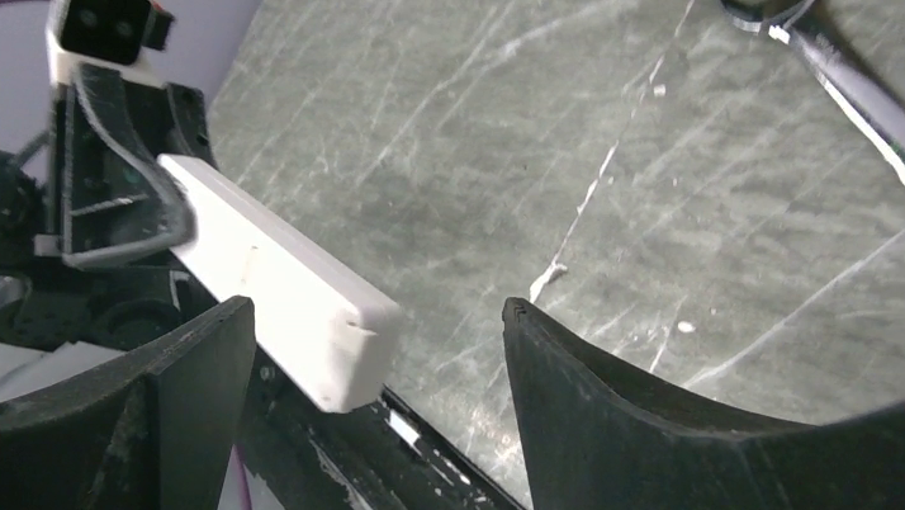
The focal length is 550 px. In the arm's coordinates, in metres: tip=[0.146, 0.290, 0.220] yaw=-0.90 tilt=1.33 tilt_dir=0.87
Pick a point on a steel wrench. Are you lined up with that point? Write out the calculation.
Steel wrench: at (791, 18)
Going straight down, the gripper lands at: (627, 387)
Error right in the picture ≈ 0.118 m
Error up in the picture ≈ 0.179 m
Picture right, in the arm's axes = (cos(yaw), sin(yaw)) = (cos(-0.90), sin(-0.90)) = (0.622, -0.783)
Picture up, in the arm's axes = (-sin(yaw), cos(yaw)) = (0.783, 0.622)
Move = error right × picture right + error up × picture up = 0.118 × (0.622, -0.783) + 0.179 × (0.783, 0.622) = (0.214, 0.019) m
Target = tip + move = (0.146, 0.290) + (0.214, 0.019) = (0.360, 0.309) m
Distance to move = √(0.214² + 0.019²) = 0.215 m
Lined up (within 0.02 m)? 0.215 ≥ 0.02, so no
